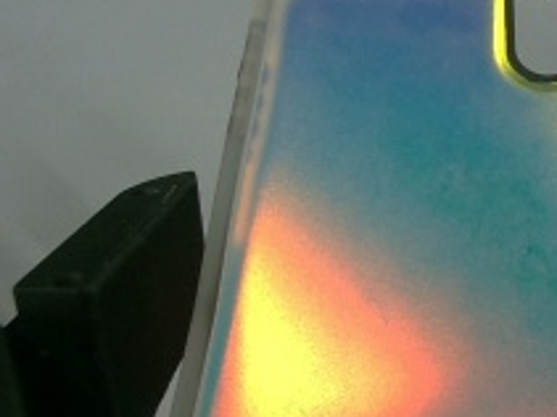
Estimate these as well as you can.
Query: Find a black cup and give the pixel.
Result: This photo doesn't show any black cup.
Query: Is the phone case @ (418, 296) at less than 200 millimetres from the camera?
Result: Yes.
